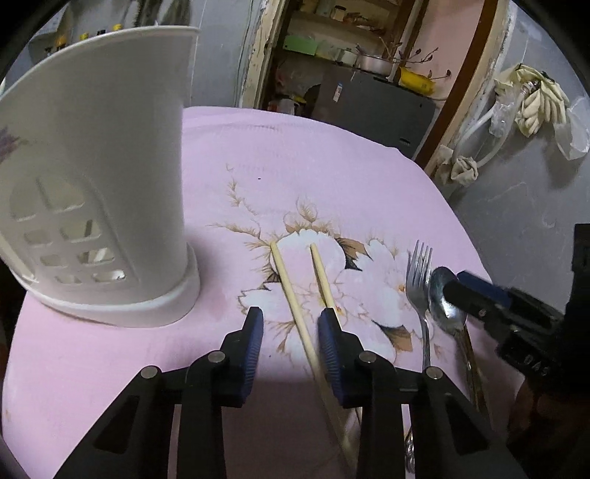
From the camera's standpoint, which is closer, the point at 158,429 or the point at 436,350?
the point at 158,429

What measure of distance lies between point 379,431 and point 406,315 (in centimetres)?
12.0

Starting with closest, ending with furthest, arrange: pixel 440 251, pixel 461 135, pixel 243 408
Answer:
pixel 243 408, pixel 440 251, pixel 461 135

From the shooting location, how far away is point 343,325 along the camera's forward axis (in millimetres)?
129

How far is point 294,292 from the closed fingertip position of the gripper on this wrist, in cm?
1.5

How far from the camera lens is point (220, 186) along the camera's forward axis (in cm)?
18.1

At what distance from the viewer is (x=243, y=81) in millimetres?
498

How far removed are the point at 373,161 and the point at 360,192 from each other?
0.108 metres

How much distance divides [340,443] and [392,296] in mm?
110

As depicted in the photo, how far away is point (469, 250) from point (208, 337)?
326 millimetres

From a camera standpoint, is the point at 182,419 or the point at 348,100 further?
the point at 348,100

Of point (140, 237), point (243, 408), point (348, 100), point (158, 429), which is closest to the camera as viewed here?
point (158, 429)

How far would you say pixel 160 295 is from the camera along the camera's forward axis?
0.314ft

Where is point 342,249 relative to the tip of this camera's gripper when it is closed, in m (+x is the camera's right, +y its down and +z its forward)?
(0.038, -0.040, 0.034)

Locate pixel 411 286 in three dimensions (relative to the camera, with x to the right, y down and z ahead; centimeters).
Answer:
(9.9, 2.5, 16.8)

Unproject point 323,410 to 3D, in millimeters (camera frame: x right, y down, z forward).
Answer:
(17, 79, 96)

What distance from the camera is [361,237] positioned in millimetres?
187

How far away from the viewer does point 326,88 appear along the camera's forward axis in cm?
103.1

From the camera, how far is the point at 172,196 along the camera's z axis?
7.1 cm

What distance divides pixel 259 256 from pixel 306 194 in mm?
86

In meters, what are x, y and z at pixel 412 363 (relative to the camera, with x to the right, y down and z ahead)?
(0.078, 0.069, 0.120)

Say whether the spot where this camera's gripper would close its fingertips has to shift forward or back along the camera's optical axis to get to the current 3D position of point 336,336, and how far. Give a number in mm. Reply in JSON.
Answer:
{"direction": "back", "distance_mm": 35}

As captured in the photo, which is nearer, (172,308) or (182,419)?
(182,419)

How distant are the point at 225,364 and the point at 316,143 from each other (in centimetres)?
28.3

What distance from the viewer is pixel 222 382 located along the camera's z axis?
6.8cm

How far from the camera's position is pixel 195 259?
12.1cm

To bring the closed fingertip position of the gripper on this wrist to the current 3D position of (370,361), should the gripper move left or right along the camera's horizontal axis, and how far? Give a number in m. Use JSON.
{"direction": "right", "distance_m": 0.030}
